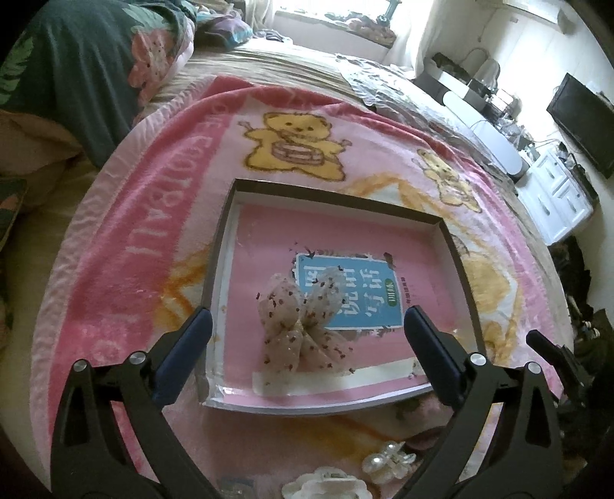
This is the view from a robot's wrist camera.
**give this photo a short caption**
speckled bow in a shallow box on a bed

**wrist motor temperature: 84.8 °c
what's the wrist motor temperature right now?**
the wrist motor is at 84.8 °c.

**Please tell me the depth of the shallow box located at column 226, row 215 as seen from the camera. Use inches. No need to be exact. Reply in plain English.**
Depth: 9in.

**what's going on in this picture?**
a black gripper is held over a shallow box with a sheer speckled bow in it, sitting on a pink blanket in a cluttered bedroom.

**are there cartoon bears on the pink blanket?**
yes, there are

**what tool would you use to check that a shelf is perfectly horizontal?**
a spirit level

